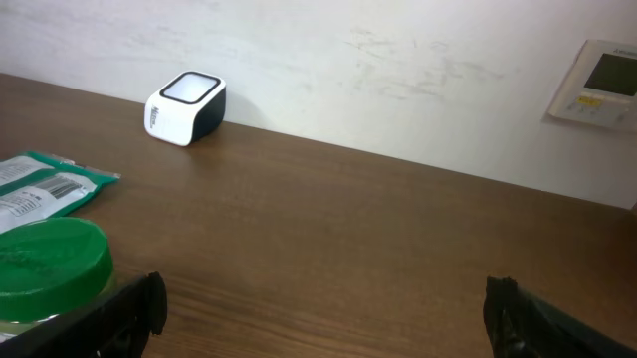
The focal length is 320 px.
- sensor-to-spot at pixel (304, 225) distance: 40 centimetres.
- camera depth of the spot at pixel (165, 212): 37 centimetres.
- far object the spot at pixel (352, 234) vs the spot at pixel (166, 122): The spot at pixel (166, 122).
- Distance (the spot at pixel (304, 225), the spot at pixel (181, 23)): 43 centimetres.
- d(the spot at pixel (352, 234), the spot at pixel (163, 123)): 34 centimetres.
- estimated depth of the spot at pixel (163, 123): 50 centimetres.
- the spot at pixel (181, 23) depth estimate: 56 centimetres.
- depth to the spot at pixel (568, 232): 51 centimetres.
